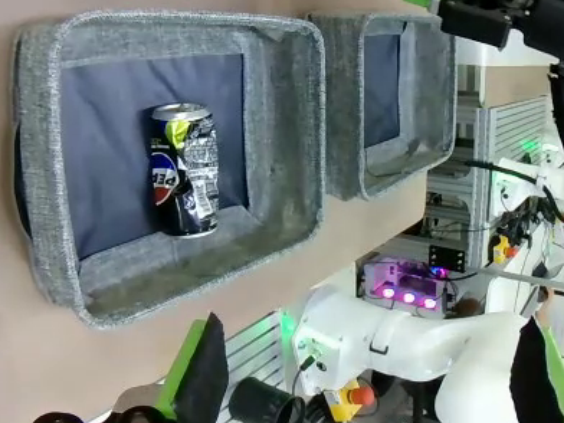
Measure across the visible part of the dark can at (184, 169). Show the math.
Physical size ≈ 5.9 cm
Opposite edges: (151, 171), (217, 168)
Size in the image = √((217 - 151)² + (171 - 168)²) = 66 px
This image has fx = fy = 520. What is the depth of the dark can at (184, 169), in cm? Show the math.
Depth = focal length × physical size / size in the image = 520 × 5.9 / 66 = 46.5 cm
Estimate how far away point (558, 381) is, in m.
0.11
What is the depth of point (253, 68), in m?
0.52
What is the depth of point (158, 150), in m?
0.43
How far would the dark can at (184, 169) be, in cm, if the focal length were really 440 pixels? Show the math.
Depth = focal length × physical size / size in the image = 440 × 5.9 / 66 = 39.3 cm
